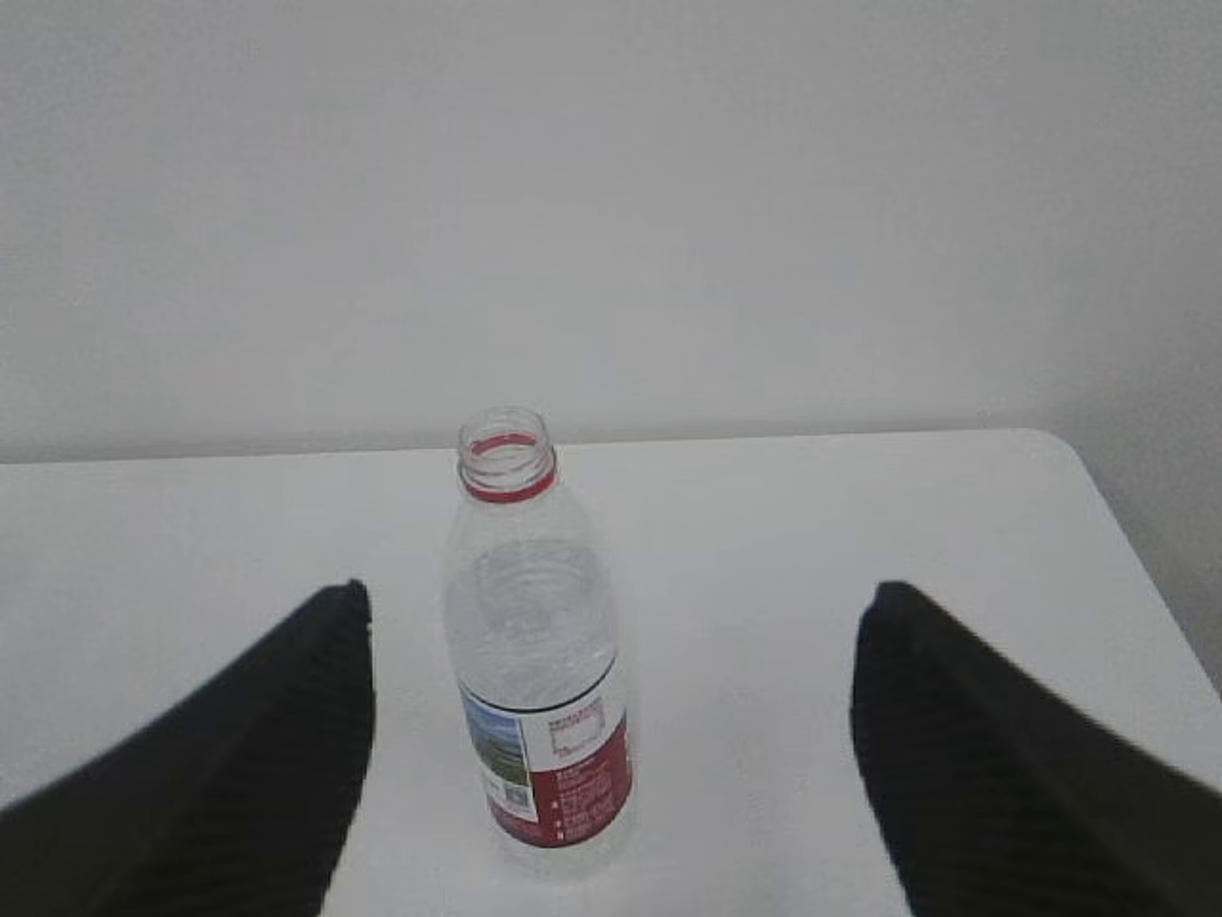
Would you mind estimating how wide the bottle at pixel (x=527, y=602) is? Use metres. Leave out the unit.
0.058
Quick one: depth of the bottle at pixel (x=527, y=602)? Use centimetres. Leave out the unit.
31.7
